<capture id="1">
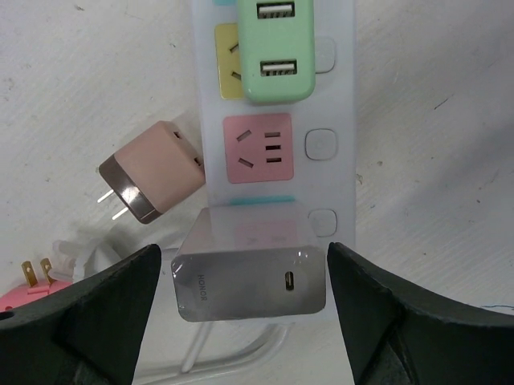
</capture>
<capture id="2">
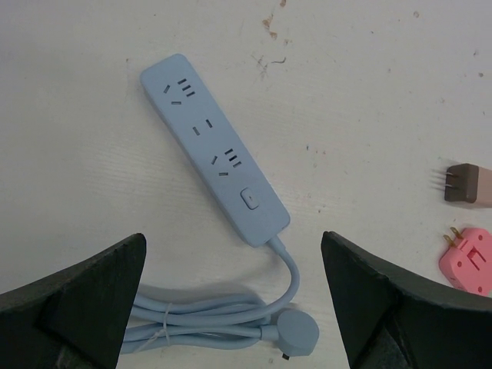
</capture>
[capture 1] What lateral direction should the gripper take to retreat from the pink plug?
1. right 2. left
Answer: 1.
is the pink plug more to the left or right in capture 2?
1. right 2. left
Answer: 1.
